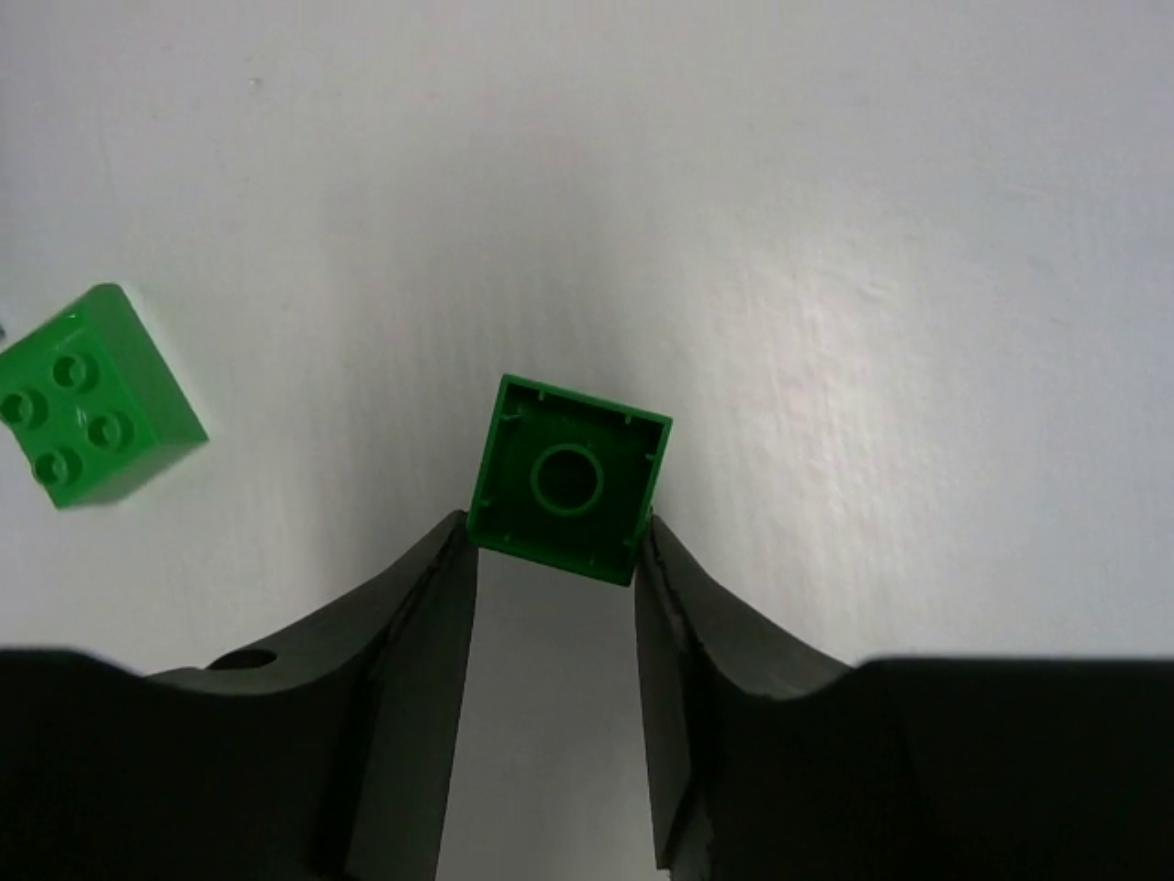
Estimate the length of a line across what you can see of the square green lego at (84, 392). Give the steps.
True span ≈ 4.4 cm
Edge pixels: (43, 323), (140, 486)
Span in the image = √((140 - 43)² + (486 - 323)²) = 190 px
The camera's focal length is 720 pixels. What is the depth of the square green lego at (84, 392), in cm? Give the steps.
Depth = focal length · true span / span in the image = 720 · 4.4 / 190 = 16.7 cm
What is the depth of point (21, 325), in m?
0.187
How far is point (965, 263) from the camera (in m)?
0.159
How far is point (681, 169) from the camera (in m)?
0.165
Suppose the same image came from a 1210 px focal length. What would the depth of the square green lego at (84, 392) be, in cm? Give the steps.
Depth = focal length · true span / span in the image = 1210 · 4.4 / 190 = 28.0 cm
